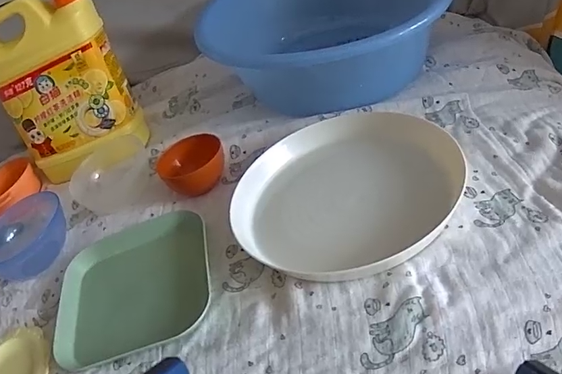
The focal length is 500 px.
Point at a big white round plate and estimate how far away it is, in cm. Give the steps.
Position in the image: (348, 194)
Edge pixels: (233, 234), (465, 160)
Apparent size = √((465 - 233)² + (234 - 160)²) = 244 px
Real size ≈ 19.1 cm
Distance from the camera = focal length · real size / apparent size = 500 · 19.1 / 244 = 39.1 cm
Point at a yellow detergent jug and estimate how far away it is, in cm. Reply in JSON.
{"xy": [65, 88], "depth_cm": 46.2}
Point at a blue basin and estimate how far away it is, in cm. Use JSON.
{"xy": [325, 27], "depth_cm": 60.5}
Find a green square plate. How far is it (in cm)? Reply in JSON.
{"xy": [132, 288], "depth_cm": 38.8}
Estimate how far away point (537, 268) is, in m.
0.317
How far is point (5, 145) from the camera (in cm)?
64.9
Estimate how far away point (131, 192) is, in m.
0.480
